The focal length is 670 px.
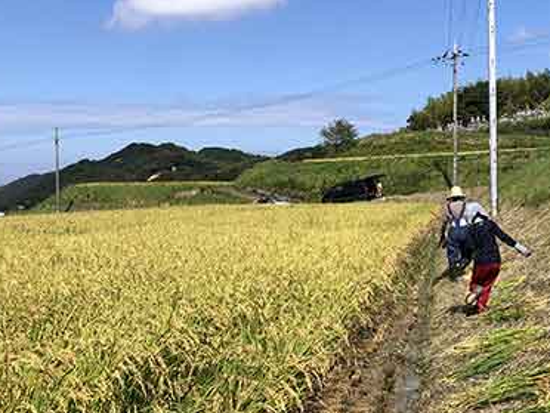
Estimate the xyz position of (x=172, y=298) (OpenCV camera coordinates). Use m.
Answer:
(-1.05, 0.94, 6.88)

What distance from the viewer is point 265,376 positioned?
489cm

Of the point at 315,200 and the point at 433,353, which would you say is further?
the point at 315,200

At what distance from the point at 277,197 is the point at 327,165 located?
861 cm

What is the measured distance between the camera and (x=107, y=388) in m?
4.04

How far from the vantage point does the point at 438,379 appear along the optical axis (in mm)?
6561

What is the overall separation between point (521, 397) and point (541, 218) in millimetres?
11951

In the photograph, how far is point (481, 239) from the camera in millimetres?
9013

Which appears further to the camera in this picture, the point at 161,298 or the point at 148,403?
the point at 161,298

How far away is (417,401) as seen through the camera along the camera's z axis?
6.18 meters

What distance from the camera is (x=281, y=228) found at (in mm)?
20259

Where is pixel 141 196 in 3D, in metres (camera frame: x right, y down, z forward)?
(-13.85, -1.00, 70.66)

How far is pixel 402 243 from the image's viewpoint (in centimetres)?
1595

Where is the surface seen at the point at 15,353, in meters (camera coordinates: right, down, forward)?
(-1.73, 0.98, 4.53)

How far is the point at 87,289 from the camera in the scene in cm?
783

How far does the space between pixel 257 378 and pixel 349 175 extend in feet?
193

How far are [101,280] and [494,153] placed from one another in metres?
14.7

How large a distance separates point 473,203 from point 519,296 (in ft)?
6.32

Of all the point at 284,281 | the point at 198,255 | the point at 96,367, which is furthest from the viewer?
the point at 198,255

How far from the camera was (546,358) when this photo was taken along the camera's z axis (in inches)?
228

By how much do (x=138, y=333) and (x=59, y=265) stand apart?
233 inches

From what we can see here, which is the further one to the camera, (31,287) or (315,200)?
(315,200)

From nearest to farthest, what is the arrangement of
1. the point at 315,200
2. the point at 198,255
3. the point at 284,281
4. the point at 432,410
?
the point at 432,410, the point at 284,281, the point at 198,255, the point at 315,200
